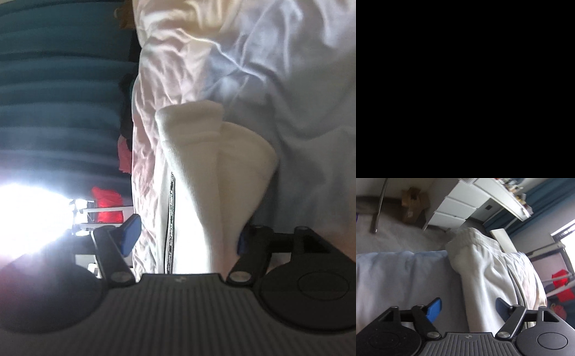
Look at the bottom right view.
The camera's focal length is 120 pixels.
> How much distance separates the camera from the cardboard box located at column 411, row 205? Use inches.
33.2 inches
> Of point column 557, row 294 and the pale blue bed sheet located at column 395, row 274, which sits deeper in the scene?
point column 557, row 294
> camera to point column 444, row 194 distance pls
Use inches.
30.9 inches
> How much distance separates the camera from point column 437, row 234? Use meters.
1.189 meters
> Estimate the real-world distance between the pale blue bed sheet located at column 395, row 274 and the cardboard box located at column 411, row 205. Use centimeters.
91.8 centimeters
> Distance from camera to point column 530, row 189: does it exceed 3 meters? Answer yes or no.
no
